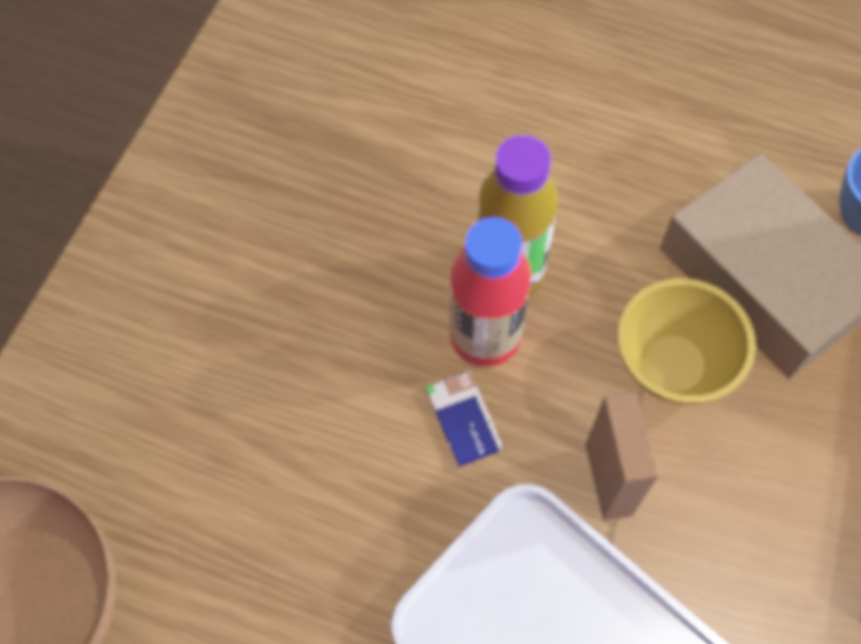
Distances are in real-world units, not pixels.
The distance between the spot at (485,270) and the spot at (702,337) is 17.3 cm.
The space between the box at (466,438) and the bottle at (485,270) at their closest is 0.7 cm.
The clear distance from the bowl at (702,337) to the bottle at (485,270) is 5.7 cm.
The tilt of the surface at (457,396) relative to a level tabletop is 0 degrees.
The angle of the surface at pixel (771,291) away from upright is 90 degrees.
